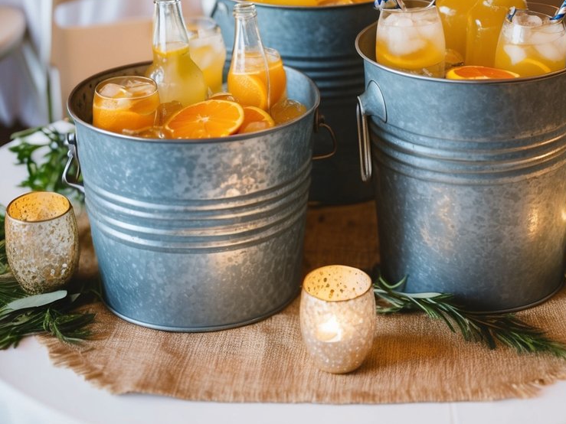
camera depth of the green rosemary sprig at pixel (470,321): 1.30m
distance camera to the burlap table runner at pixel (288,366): 1.25m
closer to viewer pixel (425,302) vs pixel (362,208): pixel (425,302)
